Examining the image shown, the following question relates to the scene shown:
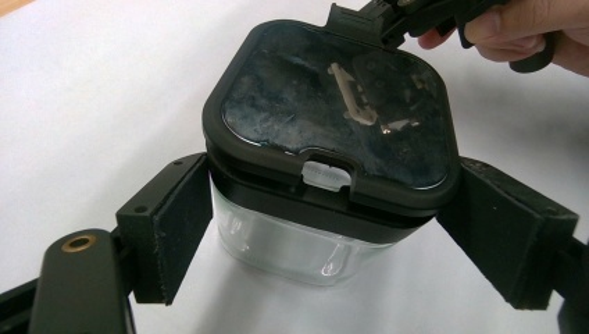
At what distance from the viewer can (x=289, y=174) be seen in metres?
0.077

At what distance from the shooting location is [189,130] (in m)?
0.191

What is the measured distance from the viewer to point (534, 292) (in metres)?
0.072

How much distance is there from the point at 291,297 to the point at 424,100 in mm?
106

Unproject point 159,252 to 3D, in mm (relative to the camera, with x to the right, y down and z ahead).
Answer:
(-31, 19, 68)

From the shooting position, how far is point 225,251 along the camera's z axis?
15.2 cm

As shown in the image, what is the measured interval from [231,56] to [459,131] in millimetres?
185

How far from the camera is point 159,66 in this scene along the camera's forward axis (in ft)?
0.718

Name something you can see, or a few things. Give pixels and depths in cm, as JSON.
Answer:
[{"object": "lid", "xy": [334, 105], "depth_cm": 8.6}, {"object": "container", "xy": [292, 241], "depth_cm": 12.0}]

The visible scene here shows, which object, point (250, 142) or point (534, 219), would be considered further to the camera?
point (250, 142)

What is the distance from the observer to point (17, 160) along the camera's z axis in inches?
6.40

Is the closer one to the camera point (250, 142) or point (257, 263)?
point (250, 142)

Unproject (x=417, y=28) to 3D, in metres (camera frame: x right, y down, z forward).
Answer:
(0.063, -0.071, 0.154)

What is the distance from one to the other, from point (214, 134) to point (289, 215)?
30mm

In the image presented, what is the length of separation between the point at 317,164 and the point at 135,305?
4.40 inches

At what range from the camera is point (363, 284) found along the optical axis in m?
0.153

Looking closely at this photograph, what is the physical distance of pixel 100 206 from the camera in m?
0.155

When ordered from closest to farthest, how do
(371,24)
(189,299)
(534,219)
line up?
(534,219) < (371,24) < (189,299)
